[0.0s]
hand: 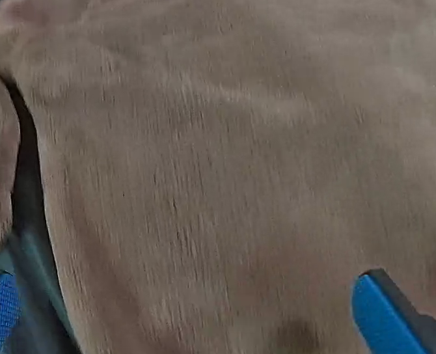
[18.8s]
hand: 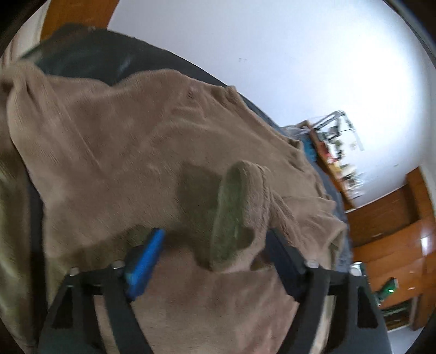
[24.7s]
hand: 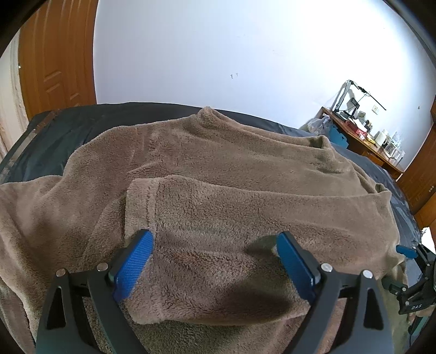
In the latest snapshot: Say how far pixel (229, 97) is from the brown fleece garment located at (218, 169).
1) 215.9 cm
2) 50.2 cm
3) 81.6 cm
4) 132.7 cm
4) 132.7 cm
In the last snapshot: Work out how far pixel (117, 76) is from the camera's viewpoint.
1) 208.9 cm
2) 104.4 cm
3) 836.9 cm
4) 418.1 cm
2) 104.4 cm
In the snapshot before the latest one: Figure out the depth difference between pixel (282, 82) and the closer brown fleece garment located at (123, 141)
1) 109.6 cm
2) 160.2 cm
1) 109.6 cm
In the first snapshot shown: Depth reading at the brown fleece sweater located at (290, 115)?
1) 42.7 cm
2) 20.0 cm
2) 20.0 cm
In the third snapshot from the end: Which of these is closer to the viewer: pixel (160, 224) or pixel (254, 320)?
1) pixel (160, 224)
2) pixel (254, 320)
2) pixel (254, 320)
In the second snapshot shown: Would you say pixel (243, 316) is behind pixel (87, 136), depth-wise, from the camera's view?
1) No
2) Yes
2) Yes
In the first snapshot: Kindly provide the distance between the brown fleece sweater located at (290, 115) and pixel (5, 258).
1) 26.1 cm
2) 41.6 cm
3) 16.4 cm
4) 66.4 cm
3) 16.4 cm
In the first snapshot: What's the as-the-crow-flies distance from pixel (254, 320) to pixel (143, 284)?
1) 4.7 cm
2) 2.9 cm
1) 4.7 cm
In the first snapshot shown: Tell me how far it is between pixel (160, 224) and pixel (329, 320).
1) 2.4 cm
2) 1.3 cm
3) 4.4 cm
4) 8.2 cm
4) 8.2 cm
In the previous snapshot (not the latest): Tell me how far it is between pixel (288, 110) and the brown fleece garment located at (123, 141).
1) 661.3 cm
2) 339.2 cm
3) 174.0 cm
3) 174.0 cm
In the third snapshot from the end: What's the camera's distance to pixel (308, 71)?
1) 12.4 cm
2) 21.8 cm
2) 21.8 cm
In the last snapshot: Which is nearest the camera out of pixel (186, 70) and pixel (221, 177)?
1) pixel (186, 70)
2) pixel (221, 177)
2) pixel (221, 177)
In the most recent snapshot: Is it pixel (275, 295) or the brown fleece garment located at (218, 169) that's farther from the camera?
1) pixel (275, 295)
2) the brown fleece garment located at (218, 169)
2) the brown fleece garment located at (218, 169)
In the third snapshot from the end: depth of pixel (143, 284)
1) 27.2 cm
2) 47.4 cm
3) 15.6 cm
3) 15.6 cm
